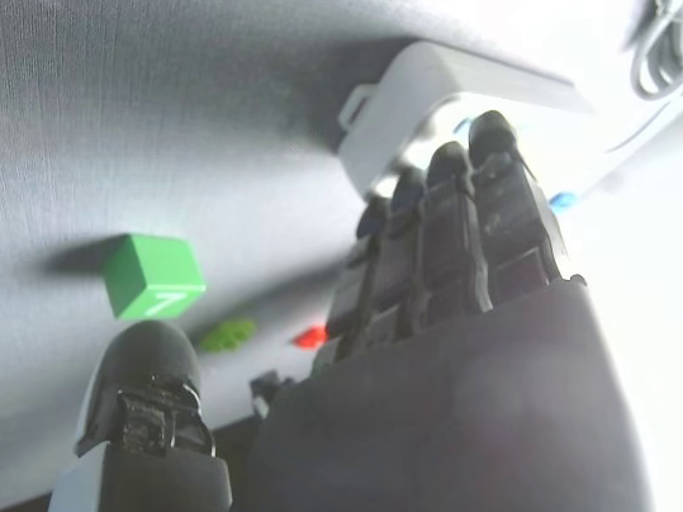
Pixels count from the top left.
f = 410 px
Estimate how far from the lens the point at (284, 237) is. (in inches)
approx. 9.4 in
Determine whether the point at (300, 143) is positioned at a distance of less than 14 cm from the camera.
nope
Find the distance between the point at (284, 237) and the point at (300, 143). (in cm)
approx. 7.1 cm
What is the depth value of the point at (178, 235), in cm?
approx. 19.5 cm
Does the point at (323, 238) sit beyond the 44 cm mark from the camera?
nope
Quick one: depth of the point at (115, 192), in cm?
approx. 15.7 cm
